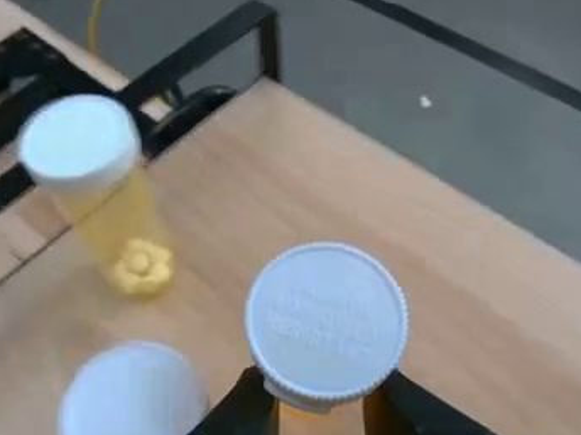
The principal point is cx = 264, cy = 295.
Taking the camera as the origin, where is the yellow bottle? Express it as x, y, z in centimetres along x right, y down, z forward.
(-4.4, -3.1, 12.5)
